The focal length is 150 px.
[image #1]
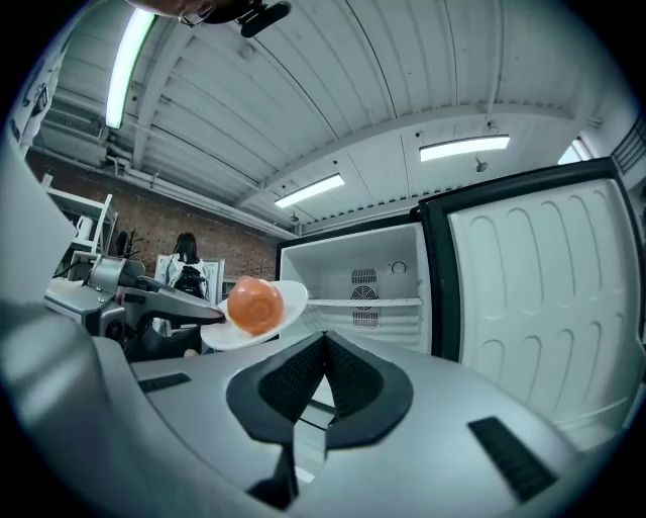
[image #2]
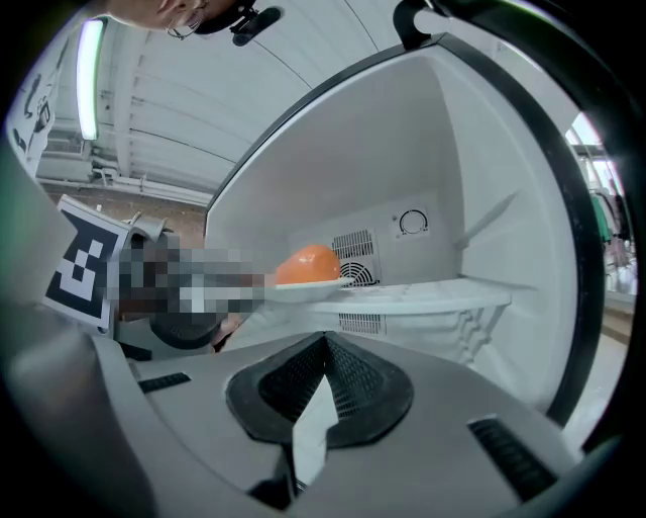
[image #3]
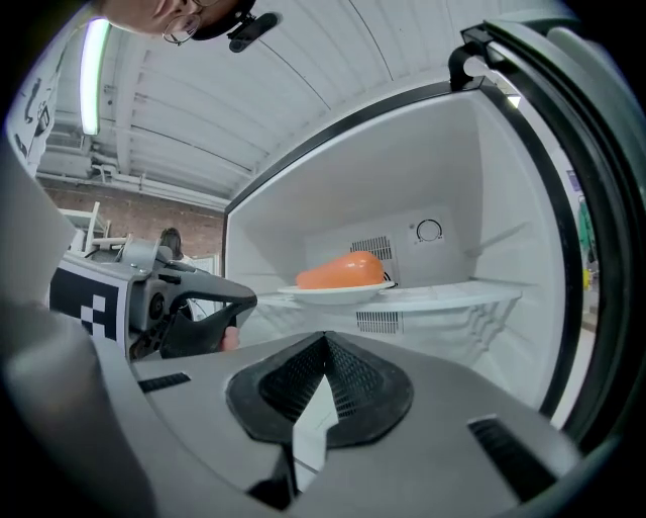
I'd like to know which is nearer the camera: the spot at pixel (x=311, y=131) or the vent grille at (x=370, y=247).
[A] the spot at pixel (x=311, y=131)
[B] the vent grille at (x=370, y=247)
[B]
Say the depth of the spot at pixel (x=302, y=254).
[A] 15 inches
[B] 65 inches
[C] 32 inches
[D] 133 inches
[A]
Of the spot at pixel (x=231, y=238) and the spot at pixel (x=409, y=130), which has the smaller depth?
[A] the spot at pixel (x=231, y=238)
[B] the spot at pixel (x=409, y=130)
[B]
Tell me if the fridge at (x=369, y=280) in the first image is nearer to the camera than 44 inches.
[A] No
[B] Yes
[B]
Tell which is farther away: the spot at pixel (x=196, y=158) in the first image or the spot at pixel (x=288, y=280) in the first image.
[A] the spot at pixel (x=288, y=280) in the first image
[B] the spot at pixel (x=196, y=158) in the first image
[B]
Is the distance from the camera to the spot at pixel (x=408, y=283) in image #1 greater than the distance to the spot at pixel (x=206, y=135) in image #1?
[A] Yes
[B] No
[B]
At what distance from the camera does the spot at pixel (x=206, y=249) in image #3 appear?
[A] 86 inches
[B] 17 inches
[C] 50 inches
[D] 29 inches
[A]
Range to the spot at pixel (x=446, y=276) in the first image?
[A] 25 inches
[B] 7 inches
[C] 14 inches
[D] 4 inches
[B]
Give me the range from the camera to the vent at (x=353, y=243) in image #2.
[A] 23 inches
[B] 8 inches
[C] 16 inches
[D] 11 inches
[D]
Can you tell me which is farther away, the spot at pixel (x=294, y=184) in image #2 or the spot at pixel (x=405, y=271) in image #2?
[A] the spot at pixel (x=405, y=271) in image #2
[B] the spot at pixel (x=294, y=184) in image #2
[A]
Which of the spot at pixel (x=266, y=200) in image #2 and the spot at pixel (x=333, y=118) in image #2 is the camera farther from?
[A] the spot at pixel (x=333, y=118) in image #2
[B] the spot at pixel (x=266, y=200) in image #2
[B]
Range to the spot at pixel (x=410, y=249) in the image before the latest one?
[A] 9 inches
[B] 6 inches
[A]
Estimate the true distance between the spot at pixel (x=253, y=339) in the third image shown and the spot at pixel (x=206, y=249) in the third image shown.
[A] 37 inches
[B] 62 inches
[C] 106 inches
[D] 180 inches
[C]
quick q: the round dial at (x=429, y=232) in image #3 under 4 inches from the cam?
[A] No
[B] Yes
[A]
